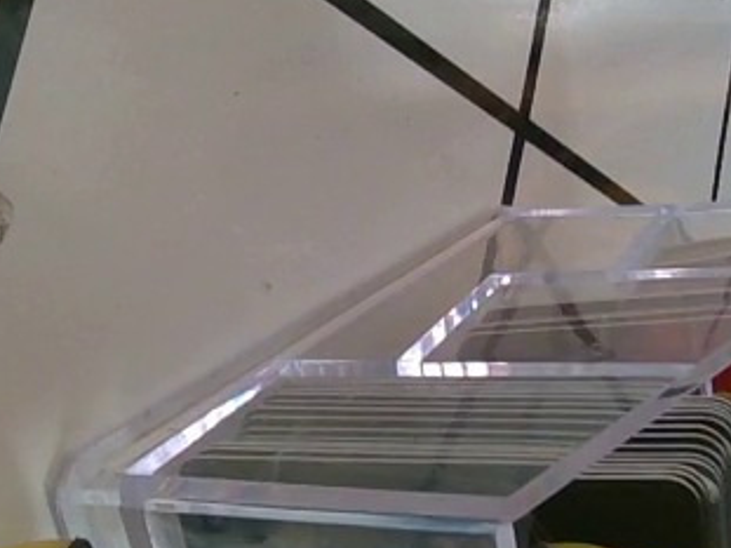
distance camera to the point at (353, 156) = 5.3in
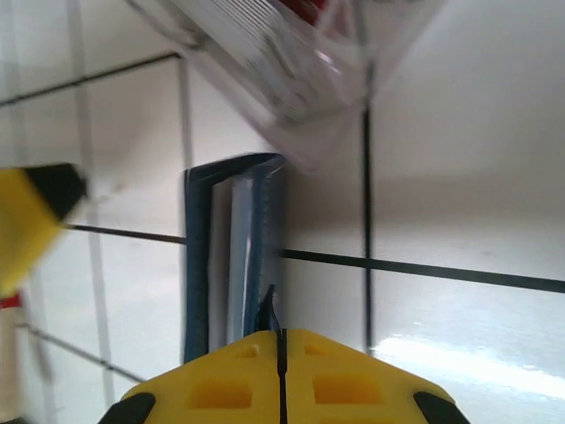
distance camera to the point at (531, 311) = 5.0in
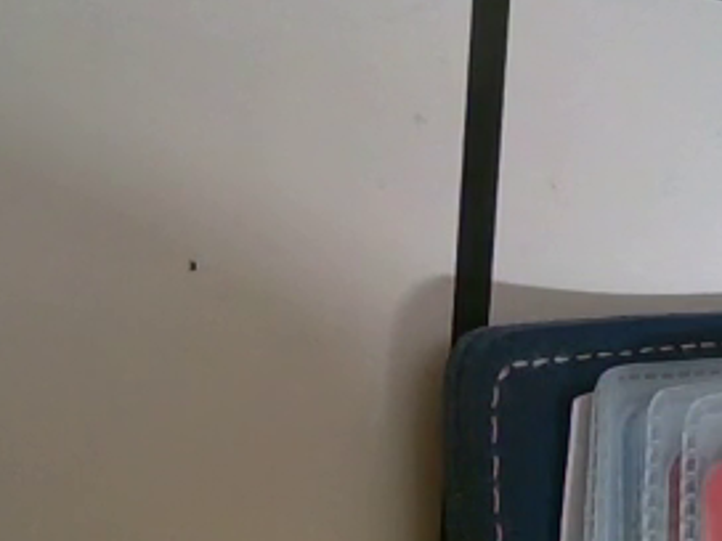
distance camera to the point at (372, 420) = 3.5in
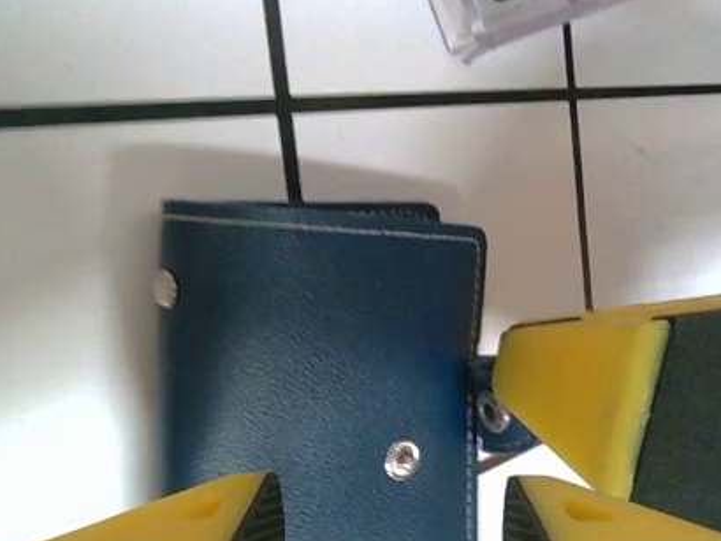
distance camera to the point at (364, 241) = 5.7in
